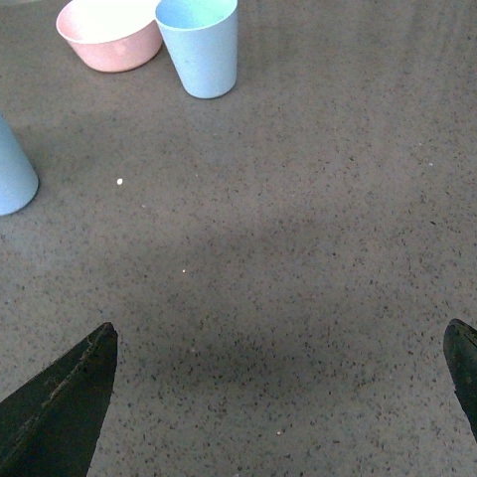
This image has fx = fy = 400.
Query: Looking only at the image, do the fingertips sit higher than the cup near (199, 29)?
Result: No.
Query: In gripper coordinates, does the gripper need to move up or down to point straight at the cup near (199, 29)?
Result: Up.
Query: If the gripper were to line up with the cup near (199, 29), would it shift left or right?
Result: Left.
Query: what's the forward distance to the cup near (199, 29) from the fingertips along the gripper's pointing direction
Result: About 30.8 centimetres.
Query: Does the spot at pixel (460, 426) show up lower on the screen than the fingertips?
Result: Yes.
